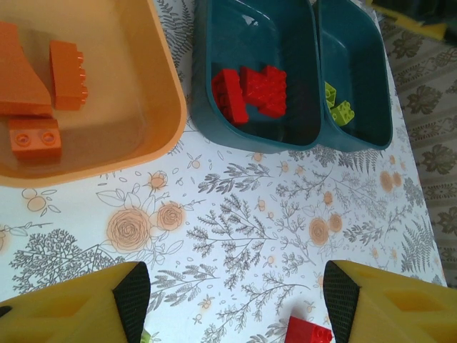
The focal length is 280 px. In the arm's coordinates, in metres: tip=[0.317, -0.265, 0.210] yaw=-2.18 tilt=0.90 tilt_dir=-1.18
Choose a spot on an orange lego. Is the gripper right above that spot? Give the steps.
Orange lego: pixel (66, 58)
Where the gripper would land: (117, 259)
Offset right in the image ≈ -0.061 m
Offset up in the image ≈ 0.160 m
Image right, in the arm's axes = (cos(yaw), sin(yaw)) = (cos(-2.18), sin(-2.18)) = (-0.572, -0.820)
Image up, in the arm's axes = (-sin(yaw), cos(yaw)) = (0.820, -0.572)
Move = offset right × image right + offset up × image up = -0.061 × (-0.572, -0.820) + 0.160 × (0.820, -0.572) = (0.166, -0.041) m
New position = tip + move = (0.317, -0.265) + (0.166, -0.041) = (0.483, -0.306) m
Distance to move = √(0.166² + (-0.041)²) = 0.171 m
Lined up (within 0.02 m)? 0.171 ≥ 0.02, so no
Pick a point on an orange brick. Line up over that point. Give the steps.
Orange brick: pixel (24, 96)
Where the gripper would land: (117, 259)
Offset right in the image ≈ -0.084 m
Offset up in the image ≈ 0.120 m
Image right, in the arm's axes = (cos(yaw), sin(yaw)) = (cos(-2.18), sin(-2.18)) = (-0.572, -0.820)
Image up, in the arm's axes = (-sin(yaw), cos(yaw)) = (0.820, -0.572)
Move = offset right × image right + offset up × image up = -0.084 × (-0.572, -0.820) + 0.120 × (0.820, -0.572) = (0.146, 0.000) m
New position = tip + move = (0.317, -0.265) + (0.146, 0.000) = (0.463, -0.265) m
Distance to move = √(0.146² + 0.000²) = 0.146 m
Lined up before the move (within 0.02 m)? 0.146 ≥ 0.02, so no
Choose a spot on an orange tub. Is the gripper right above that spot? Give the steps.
Orange tub: pixel (131, 121)
Where the gripper would land: (117, 259)
Offset right in the image ≈ 0.001 m
Offset up in the image ≈ 0.132 m
Image right, in the arm's axes = (cos(yaw), sin(yaw)) = (cos(-2.18), sin(-2.18)) = (-0.572, -0.820)
Image up, in the arm's axes = (-sin(yaw), cos(yaw)) = (0.820, -0.572)
Move = offset right × image right + offset up × image up = 0.001 × (-0.572, -0.820) + 0.132 × (0.820, -0.572) = (0.108, -0.076) m
New position = tip + move = (0.317, -0.265) + (0.108, -0.076) = (0.425, -0.341) m
Distance to move = √(0.108² + (-0.076)²) = 0.132 m
Lined up (within 0.02 m)? 0.132 ≥ 0.02, so no
